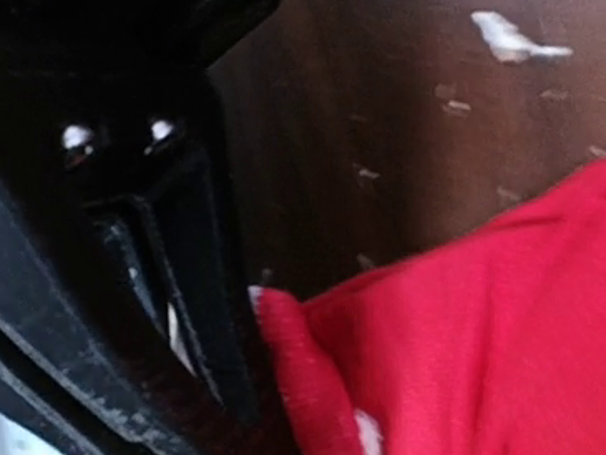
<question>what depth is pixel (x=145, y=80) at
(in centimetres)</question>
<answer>8.5cm</answer>
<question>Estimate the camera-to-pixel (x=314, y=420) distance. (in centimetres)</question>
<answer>8.8cm</answer>
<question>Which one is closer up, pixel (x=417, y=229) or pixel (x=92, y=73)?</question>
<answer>pixel (x=92, y=73)</answer>
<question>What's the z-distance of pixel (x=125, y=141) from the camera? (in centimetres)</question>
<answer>8.6cm</answer>
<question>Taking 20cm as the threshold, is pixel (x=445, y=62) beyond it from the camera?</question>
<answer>no</answer>
